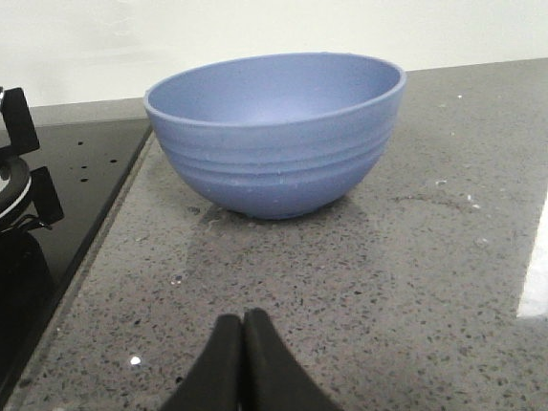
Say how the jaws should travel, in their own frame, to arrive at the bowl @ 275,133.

0.015 metres to the right, 0.033 metres up, 0.116 metres forward.

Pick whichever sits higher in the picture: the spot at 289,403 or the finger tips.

The finger tips.

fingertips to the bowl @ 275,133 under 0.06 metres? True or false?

False.

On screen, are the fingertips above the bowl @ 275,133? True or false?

False.

